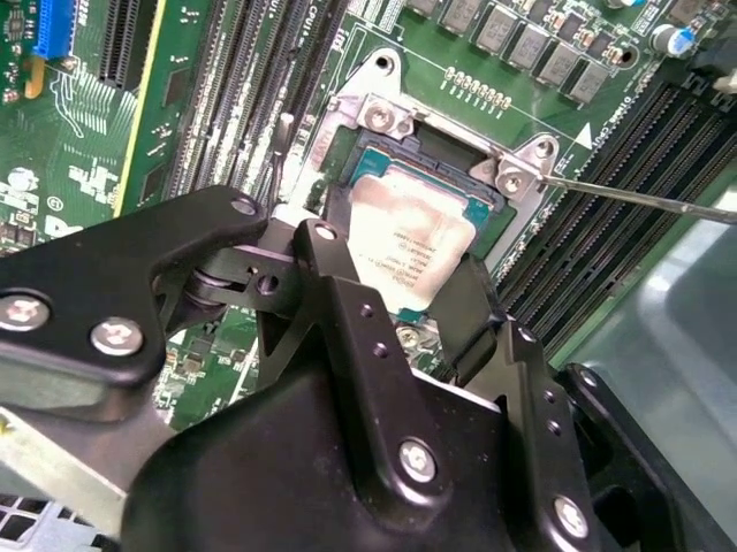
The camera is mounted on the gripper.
- Is the spot at (139,230) set back farther from the camera than the spot at (656,328)?
- no
- Is the spot at (392,381) set back farther from the camera than the spot at (443,133)?
- no
- Is the spot at (85,119) set back farther from the camera than the spot at (501,375)?
- yes
- Let me know the depth of the spot at (499,32). A rough figure will do.
- 121 millimetres
- Distance of the spot at (501,375) relative to the spot at (139,230)? A rough figure will do.
- 84 millimetres
- The spot at (443,133) and the spot at (85,119): distance? A rough figure will do.
- 111 millimetres
- Could you tell me how far apart the spot at (499,32) and the spot at (392,381) really are? A rough figure will do.
- 99 millimetres
